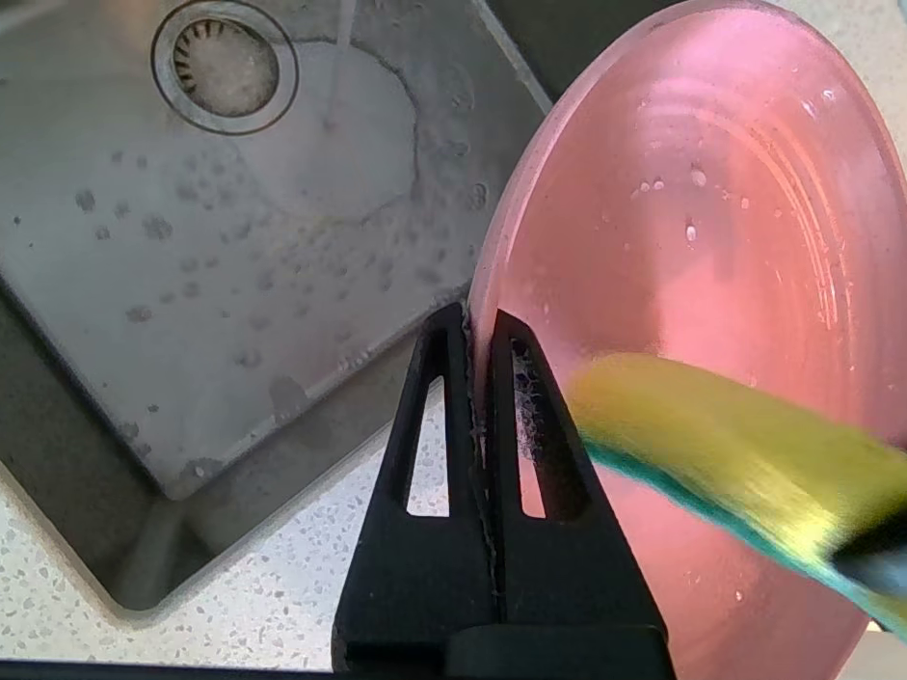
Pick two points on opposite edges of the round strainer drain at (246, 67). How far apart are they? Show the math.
Real size ≈ 11.2 cm
Opposite edges: (153, 67), (297, 67)
Apparent size = 297 − 153 = 144 px
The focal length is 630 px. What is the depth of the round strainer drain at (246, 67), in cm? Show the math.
Depth = focal length × real size / apparent size = 630 × 11.2 / 144 = 49.0 cm
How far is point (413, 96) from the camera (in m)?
0.560
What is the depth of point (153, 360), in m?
0.469
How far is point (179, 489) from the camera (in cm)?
46.6
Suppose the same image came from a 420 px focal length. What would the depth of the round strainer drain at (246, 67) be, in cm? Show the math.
Depth = focal length × real size / apparent size = 420 × 11.2 / 144 = 32.7 cm
